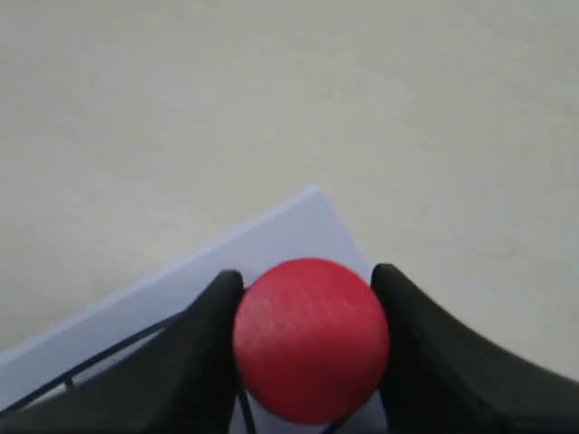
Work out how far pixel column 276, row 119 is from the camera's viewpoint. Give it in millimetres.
176 millimetres
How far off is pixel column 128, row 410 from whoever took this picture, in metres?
0.06 metres
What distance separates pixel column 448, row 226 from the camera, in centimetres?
16 centimetres
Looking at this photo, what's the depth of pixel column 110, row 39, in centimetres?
19 centimetres
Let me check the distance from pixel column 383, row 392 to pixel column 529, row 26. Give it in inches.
7 inches
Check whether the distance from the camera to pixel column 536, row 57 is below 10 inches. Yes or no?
yes
